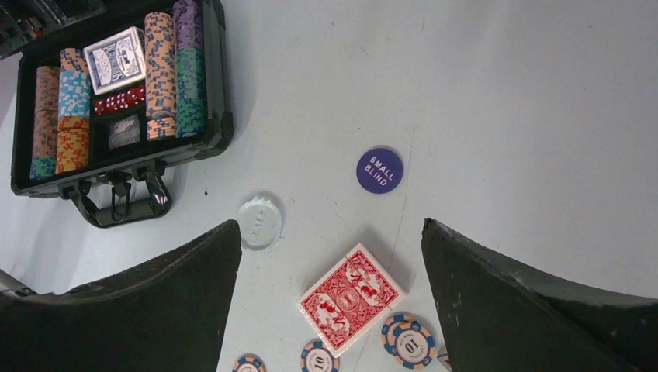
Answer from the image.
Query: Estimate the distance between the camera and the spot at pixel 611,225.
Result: roughly 0.276 m
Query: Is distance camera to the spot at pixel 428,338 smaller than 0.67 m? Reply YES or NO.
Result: YES
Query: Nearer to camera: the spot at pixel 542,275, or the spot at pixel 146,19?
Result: the spot at pixel 542,275
